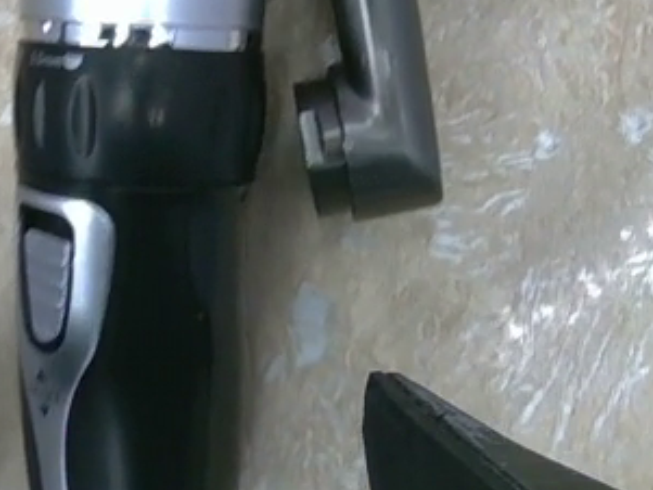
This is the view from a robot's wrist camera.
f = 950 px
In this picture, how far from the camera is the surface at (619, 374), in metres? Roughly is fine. 0.19 m.
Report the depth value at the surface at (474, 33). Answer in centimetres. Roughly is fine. 17 cm.
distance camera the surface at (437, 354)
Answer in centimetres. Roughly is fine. 19 cm.
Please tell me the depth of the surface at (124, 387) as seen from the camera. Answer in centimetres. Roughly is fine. 14 cm.
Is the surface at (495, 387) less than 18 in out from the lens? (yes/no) Yes.
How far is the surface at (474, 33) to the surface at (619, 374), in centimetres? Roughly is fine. 7 cm.
